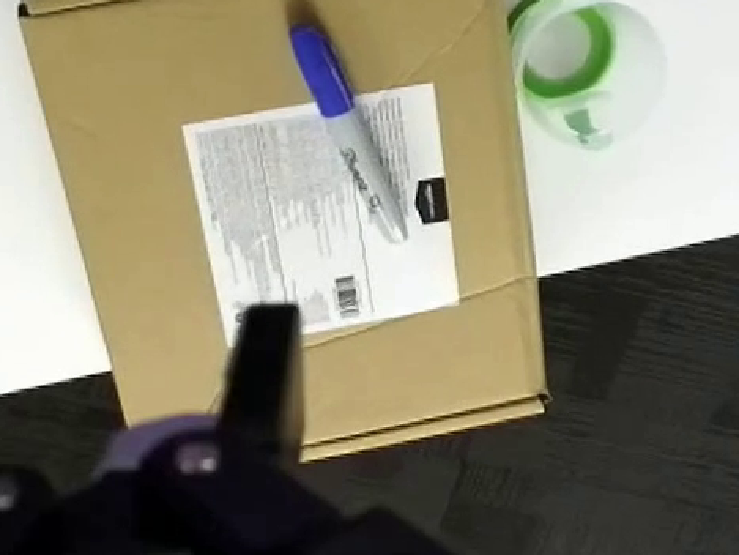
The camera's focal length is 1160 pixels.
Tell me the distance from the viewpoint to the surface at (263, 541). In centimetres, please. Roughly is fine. That's 10 centimetres.
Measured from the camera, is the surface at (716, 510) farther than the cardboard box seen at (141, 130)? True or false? True.
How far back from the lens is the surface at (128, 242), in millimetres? Roughly 642 millimetres.
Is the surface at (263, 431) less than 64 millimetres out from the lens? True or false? False.
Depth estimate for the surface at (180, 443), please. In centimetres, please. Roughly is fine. About 12 centimetres.
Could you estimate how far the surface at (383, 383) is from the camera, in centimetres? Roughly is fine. 70 centimetres.
